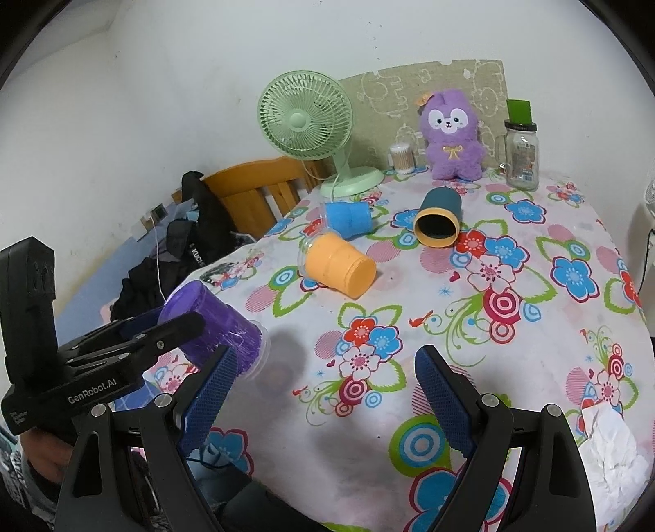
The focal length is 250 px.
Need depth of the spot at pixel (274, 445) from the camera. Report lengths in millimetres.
roughly 199 millimetres
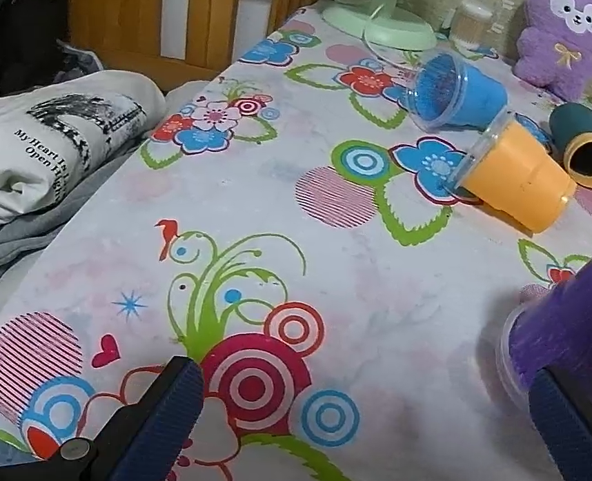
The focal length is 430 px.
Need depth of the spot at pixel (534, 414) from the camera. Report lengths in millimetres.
roughly 98 millimetres
